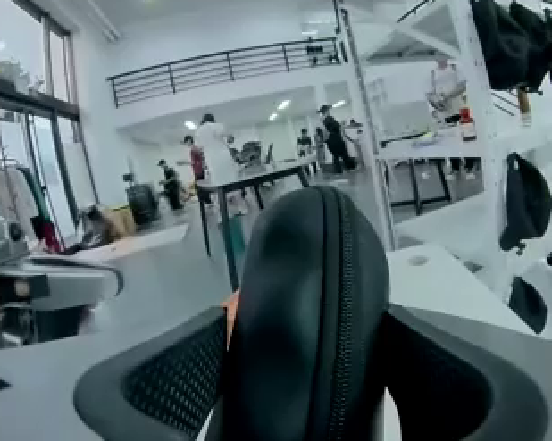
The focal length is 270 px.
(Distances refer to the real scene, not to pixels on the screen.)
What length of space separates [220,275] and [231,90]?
501.9 cm

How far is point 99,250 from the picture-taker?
392.3 cm

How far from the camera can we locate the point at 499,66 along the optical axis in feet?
1.480

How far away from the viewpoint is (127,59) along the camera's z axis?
5.367 meters

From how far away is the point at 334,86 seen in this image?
5.951 metres

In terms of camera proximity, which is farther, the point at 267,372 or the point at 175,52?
the point at 175,52

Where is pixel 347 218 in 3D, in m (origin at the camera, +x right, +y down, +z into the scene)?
(0.028, 0.000, 0.104)

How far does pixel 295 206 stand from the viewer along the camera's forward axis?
107mm

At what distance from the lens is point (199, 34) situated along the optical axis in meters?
5.407

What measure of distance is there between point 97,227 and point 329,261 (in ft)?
16.607

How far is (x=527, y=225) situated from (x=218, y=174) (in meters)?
3.756

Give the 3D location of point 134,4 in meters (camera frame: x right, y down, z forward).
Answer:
(-3.329, -4.615, 4.583)

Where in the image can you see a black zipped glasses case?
(292,415)

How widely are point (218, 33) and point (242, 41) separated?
0.608 meters

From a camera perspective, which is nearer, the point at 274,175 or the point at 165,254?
the point at 274,175

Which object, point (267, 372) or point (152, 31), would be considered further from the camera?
point (152, 31)

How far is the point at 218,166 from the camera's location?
390.5 cm

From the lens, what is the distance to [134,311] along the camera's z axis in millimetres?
1925
